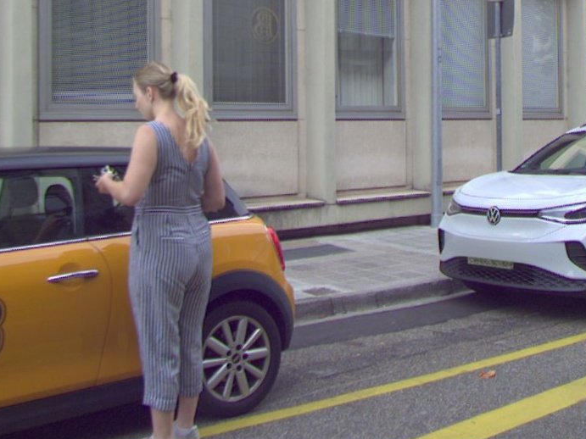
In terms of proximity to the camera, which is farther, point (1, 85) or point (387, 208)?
point (387, 208)

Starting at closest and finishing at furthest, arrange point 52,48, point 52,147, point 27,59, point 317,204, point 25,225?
point 52,147 < point 25,225 < point 27,59 < point 52,48 < point 317,204

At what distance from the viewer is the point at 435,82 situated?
11.5 meters

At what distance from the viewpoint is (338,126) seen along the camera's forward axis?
11207 millimetres

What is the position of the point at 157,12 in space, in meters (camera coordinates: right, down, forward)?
(-1.54, -2.26, 9.47)

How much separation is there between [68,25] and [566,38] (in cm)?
874

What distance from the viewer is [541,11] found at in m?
13.8

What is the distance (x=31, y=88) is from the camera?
8.48m

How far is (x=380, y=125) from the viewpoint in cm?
1164

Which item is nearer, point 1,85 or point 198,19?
point 1,85

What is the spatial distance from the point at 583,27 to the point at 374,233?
238 inches

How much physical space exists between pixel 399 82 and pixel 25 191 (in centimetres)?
768

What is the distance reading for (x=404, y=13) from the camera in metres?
11.8

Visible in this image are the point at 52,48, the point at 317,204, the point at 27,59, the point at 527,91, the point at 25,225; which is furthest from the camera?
the point at 527,91

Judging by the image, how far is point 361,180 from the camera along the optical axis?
37.6 ft

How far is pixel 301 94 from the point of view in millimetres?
10820

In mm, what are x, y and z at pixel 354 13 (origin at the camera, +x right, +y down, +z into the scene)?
(895, -2860, 11878)

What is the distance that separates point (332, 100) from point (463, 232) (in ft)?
12.6

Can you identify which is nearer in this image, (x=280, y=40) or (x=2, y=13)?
(x=2, y=13)

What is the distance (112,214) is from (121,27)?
5907 millimetres

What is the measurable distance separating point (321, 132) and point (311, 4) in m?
1.60

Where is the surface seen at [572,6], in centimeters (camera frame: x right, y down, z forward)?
(488, -355, 1411)

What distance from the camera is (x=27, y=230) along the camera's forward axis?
4.97m
